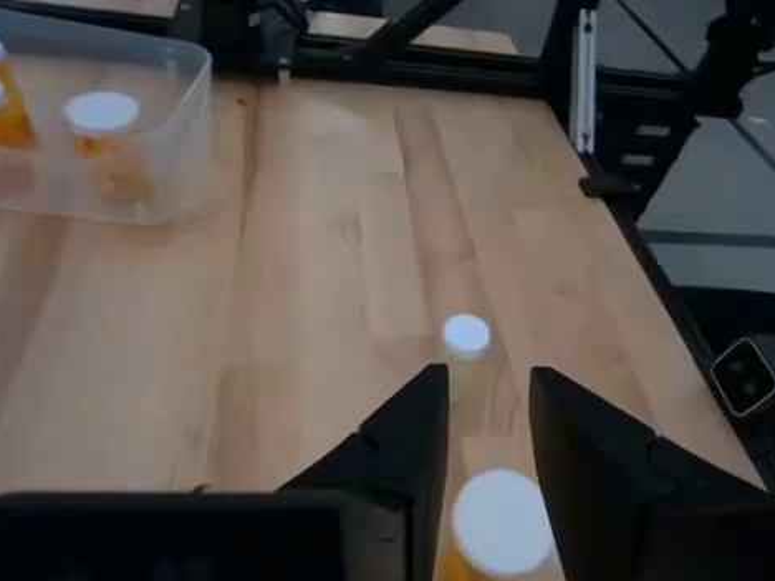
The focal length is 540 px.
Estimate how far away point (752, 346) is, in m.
0.365
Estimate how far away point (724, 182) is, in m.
2.405
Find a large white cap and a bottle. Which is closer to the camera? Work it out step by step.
Large white cap: at (502, 530), depth ≈ 23.6 cm
Bottle: at (101, 113), depth ≈ 36.6 cm
Depths: 23.6 < 36.6
Answer: large white cap
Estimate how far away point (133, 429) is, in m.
0.301
